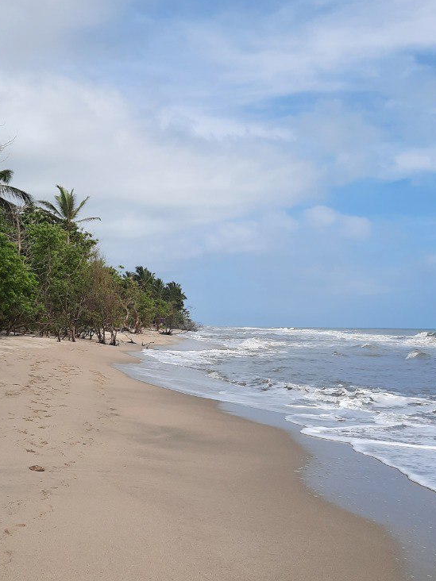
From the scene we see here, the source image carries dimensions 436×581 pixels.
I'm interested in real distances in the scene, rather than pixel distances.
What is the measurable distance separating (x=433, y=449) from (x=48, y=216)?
3607cm

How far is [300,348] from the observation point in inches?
1735

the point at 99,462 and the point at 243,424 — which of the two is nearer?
the point at 99,462

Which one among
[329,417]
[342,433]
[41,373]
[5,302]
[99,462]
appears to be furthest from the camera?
[5,302]

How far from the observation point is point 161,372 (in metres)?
17.9

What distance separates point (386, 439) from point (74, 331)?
23.9 metres

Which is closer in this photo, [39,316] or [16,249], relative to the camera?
[16,249]

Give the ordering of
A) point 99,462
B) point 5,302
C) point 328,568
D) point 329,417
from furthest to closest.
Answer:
point 5,302 > point 329,417 > point 99,462 > point 328,568

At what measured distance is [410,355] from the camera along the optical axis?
35927 mm

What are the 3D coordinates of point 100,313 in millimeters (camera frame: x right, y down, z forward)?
(-6879, 1418, 32390)

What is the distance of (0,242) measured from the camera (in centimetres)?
2034

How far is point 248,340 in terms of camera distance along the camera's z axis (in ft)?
187

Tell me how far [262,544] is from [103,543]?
44.6 inches

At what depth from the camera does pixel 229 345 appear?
45245 mm

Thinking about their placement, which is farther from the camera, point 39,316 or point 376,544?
point 39,316

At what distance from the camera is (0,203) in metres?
32.0

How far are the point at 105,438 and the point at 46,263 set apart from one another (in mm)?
22331

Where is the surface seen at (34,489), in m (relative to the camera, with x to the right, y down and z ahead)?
(-1.47, 1.60, 4.26)

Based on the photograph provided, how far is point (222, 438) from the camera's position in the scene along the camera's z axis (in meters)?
7.60

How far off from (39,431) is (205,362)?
18438 millimetres

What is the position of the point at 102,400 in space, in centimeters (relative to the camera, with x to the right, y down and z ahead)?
(-205, 197, 972)

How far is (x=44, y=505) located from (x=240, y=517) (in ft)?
5.06

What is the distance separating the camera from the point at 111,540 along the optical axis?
349cm
